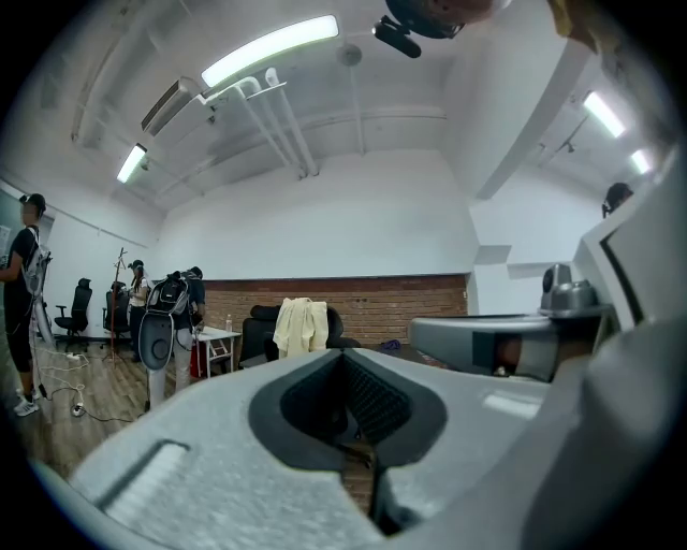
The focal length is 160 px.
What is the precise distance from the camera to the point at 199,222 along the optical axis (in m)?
2.27

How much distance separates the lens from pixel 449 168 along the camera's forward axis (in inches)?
65.78

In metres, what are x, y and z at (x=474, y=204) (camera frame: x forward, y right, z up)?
(1.307, 1.323, 0.694)

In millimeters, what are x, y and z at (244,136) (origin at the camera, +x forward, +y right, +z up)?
(1632, -1389, 1890)

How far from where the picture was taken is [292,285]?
71.59 inches

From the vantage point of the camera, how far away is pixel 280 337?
618mm

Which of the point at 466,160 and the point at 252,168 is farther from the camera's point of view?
the point at 252,168

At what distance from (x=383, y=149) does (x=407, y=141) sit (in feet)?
1.12

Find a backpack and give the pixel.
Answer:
(172, 312)

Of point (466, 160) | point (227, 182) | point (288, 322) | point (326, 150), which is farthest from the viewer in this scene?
point (227, 182)

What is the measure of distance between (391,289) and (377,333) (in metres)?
0.47

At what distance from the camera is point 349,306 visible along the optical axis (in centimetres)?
166.9

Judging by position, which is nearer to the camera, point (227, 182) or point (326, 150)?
point (326, 150)

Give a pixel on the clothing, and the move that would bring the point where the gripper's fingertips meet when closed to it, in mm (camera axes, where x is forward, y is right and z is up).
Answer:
[301, 326], offset (511, -182, -160)

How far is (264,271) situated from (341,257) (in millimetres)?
944

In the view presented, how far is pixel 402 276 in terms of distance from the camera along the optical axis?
5.209 ft

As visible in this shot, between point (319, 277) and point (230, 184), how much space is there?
2.46 m

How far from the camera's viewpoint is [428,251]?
1.53 metres

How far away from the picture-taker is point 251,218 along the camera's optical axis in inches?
79.25
